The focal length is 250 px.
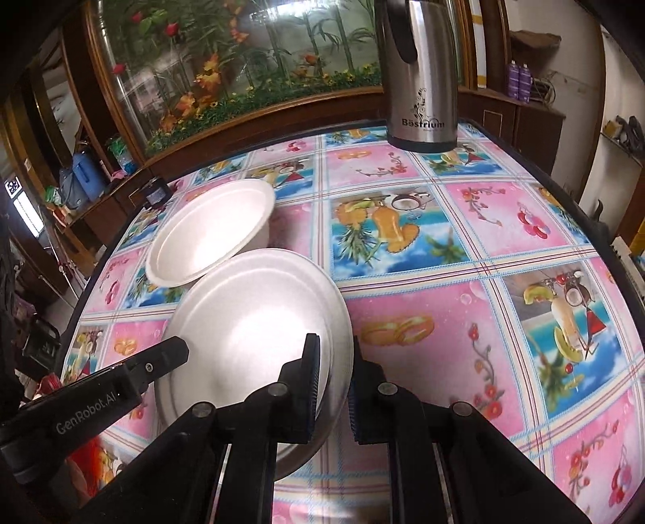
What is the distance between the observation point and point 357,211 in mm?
265

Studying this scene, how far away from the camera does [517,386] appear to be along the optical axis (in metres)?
0.121

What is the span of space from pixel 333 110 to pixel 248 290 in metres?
1.100

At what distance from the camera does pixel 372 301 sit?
0.621ft

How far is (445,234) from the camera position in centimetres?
21.9

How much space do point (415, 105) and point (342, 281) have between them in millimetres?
287

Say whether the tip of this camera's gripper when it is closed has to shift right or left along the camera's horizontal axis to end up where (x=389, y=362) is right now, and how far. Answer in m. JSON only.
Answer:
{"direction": "right", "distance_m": 0.039}

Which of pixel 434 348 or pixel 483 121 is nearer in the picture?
pixel 434 348

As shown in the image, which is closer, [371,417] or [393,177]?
[371,417]

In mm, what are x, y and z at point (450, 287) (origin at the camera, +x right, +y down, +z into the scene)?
(97, 9, 182)

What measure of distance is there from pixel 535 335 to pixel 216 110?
4.458 feet

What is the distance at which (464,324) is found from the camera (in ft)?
0.526

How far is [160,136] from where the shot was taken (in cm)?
94.7

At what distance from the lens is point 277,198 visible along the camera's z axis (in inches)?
12.41

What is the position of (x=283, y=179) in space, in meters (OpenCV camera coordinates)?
(-0.069, -0.146, 0.348)

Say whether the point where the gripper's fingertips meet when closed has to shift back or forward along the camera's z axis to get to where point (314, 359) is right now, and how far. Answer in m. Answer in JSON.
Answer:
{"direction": "back", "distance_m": 0.037}

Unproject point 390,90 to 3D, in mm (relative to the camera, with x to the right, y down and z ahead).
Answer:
(93, -284, 290)

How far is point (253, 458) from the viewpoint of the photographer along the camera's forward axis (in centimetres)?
4.6

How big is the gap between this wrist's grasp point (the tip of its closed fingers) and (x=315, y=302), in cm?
2.5

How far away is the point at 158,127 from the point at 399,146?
1324mm

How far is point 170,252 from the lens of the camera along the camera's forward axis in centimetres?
23.0

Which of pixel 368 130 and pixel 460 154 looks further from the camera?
pixel 368 130

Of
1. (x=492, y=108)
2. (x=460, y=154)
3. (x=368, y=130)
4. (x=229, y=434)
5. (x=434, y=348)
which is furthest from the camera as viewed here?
(x=492, y=108)

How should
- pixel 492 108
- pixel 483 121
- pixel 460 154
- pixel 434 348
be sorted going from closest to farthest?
1. pixel 434 348
2. pixel 460 154
3. pixel 492 108
4. pixel 483 121

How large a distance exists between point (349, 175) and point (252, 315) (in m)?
0.244

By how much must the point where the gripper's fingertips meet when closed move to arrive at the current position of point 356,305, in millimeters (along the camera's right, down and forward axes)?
(20, -14, 60)

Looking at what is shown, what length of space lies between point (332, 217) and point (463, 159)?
0.778 feet
